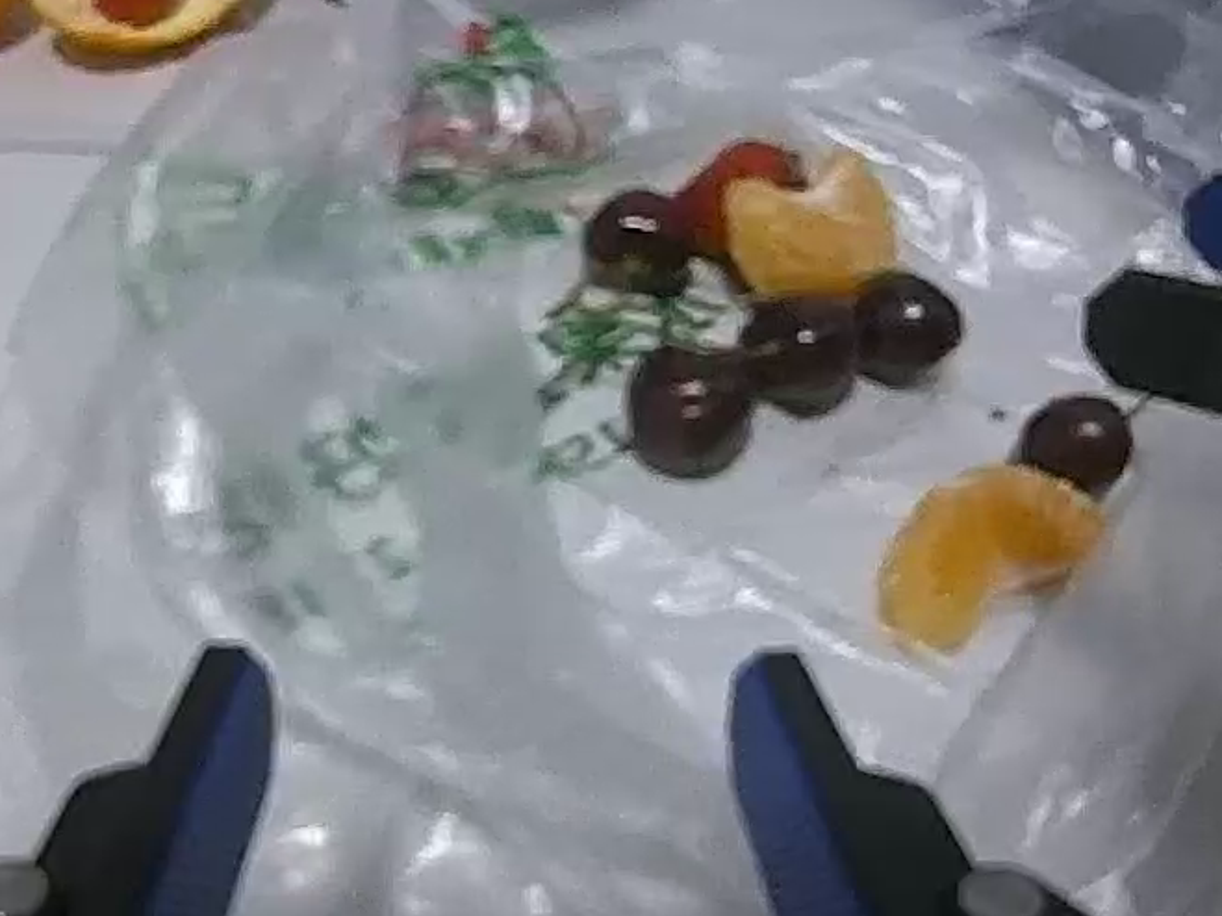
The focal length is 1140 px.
(1) If a plate must go to the left of both the dark cherry located at <690, 408> and the orange segment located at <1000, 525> in the image, which one must it go beside, the dark cherry located at <690, 408> or the orange segment?
Solution: the dark cherry
(2) Tapping the orange segment on its right edge sends it which way, away from the centre or toward the centre of the image?
Solution: toward the centre
